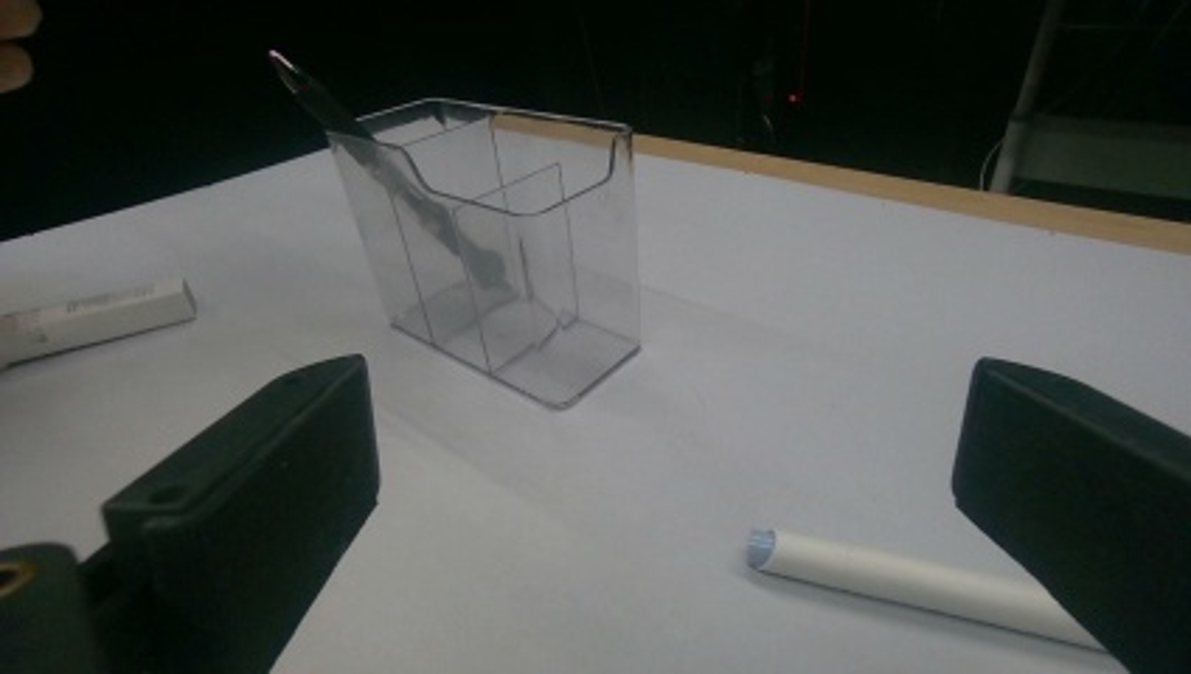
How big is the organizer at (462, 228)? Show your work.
Real size ≈ 12.5 cm
Opposite edges: (479, 106), (492, 378)
Apparent size = √((492 - 479)² + (378 - 106)²) = 272 px
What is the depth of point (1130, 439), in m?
0.065
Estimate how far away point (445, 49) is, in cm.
94.2
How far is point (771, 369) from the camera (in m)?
0.264
